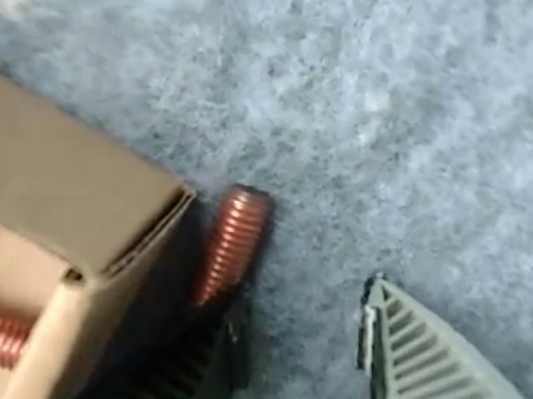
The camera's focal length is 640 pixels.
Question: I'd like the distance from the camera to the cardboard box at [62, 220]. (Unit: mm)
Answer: 87 mm

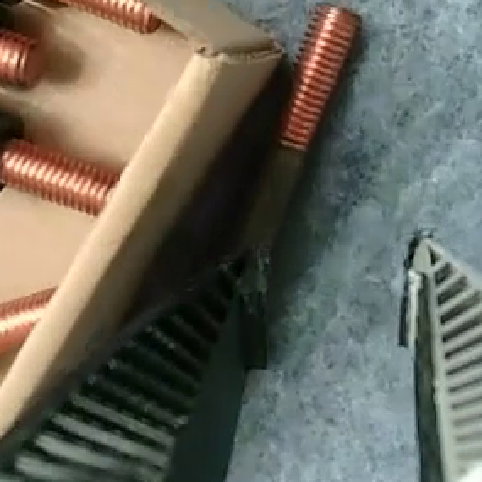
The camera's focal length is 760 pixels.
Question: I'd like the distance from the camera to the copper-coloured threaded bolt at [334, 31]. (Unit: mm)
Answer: 141 mm

